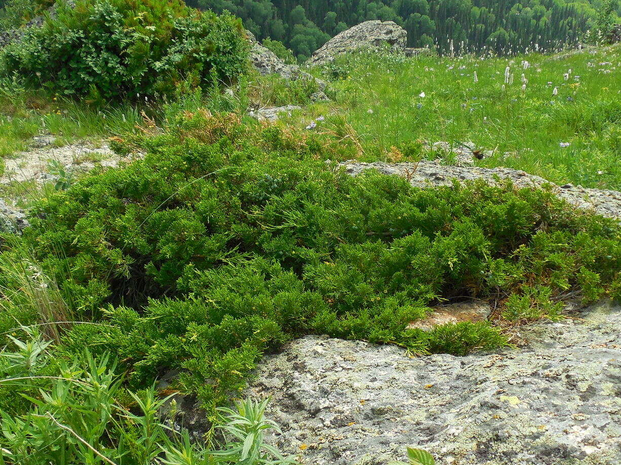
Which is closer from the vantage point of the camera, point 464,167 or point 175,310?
point 175,310

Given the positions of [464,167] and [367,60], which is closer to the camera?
[464,167]

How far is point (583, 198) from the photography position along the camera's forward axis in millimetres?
4085

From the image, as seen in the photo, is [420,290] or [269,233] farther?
[269,233]

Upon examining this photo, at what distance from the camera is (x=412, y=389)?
100 inches

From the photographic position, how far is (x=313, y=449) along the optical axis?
2.33 m

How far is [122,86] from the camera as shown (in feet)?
30.1

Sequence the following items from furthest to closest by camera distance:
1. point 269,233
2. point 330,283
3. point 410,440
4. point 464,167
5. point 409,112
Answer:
point 409,112 → point 464,167 → point 269,233 → point 330,283 → point 410,440

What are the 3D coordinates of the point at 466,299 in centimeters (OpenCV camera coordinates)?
(105, 46, 354)

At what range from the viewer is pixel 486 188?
3.86 metres

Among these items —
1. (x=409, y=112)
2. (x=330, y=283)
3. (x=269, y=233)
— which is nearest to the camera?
(x=330, y=283)

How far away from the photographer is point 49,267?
12.3 ft

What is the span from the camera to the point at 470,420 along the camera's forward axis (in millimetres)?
2180

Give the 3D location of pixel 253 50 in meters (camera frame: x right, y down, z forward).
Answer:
(-1.32, -4.18, 12.10)

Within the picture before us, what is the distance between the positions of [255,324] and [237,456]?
903 millimetres

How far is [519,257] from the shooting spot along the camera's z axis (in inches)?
137

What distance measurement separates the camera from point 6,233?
433 cm

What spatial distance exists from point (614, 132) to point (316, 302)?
18.7ft

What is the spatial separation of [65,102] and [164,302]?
24.7ft

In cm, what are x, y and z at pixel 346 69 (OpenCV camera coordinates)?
(84, -390, 1261)

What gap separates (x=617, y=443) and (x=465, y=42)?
1502 centimetres

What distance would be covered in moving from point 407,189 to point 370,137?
2934 mm

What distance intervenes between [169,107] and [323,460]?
6119 mm
